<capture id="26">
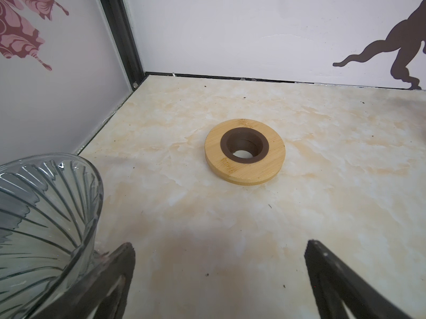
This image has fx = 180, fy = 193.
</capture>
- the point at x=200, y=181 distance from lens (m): 0.221
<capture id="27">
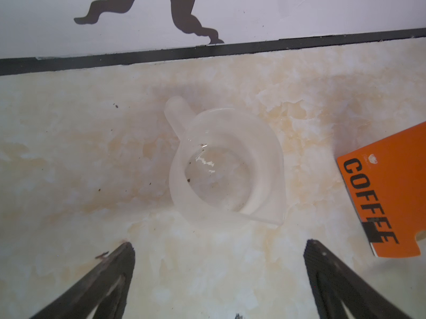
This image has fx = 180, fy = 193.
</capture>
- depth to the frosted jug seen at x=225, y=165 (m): 0.212
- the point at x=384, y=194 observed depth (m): 0.180
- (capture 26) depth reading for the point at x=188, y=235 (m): 0.180
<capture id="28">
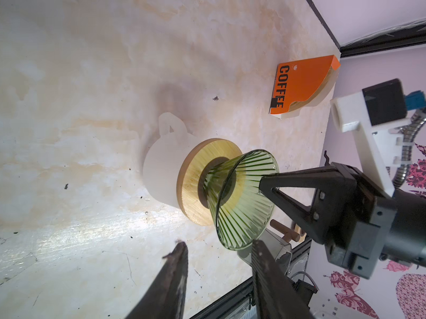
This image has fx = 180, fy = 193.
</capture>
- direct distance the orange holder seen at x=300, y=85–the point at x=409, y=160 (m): 0.261
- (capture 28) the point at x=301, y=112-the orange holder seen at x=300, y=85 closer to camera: orange holder seen at x=300, y=85
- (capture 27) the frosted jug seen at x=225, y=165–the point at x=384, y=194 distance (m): 0.167
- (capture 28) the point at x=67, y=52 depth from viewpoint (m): 0.182
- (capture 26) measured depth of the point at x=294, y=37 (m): 0.357
